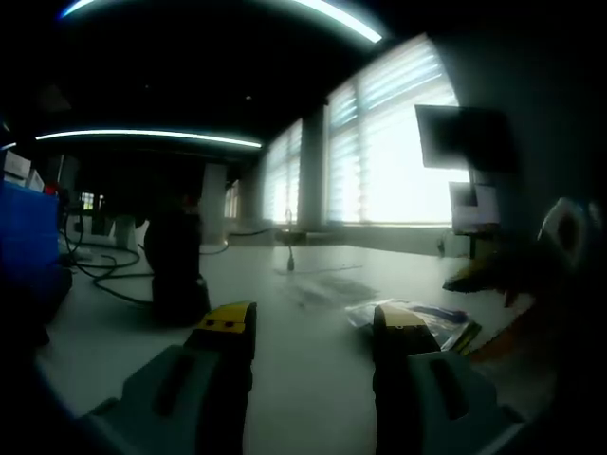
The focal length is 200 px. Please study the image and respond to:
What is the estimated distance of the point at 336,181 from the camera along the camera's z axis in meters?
2.628

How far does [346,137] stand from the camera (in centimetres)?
244.6

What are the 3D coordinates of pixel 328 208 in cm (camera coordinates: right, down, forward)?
(23.5, -34.3, 275.3)

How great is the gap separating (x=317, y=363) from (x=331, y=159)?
2791mm

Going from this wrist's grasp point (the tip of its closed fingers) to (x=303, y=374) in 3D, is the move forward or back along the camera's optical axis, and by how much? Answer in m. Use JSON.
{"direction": "forward", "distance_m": 0.039}

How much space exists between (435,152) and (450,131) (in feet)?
0.696

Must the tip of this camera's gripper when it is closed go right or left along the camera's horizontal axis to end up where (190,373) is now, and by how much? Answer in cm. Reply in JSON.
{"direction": "left", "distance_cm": 4.4}

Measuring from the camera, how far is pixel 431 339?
75 mm

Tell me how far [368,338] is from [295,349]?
99 mm

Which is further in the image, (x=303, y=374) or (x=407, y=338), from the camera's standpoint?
(x=303, y=374)

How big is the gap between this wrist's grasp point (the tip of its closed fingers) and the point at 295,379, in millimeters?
95

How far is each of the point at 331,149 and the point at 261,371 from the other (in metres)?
2.899

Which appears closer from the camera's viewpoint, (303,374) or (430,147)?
(303,374)

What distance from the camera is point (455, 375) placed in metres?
0.044

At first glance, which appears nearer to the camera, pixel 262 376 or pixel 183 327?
pixel 262 376

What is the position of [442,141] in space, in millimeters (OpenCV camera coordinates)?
(897, -626, 1057)

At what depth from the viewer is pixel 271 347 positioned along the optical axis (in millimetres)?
219

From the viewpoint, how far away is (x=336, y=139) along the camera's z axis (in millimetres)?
2610

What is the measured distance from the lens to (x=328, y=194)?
2.754 meters

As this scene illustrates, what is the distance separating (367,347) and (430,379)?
19.0 cm

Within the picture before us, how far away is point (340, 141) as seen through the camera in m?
2.530

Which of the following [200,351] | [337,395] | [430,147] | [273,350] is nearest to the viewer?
[200,351]

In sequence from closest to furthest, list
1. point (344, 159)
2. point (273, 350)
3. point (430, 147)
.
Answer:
point (273, 350)
point (430, 147)
point (344, 159)

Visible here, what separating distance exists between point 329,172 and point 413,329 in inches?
110.79

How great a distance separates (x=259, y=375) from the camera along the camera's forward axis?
0.155 meters

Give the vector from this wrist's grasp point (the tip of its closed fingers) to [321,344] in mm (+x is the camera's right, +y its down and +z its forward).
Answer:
(15, 94, 107)

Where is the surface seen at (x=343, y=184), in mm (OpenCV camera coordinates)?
(414, -625, 2514)
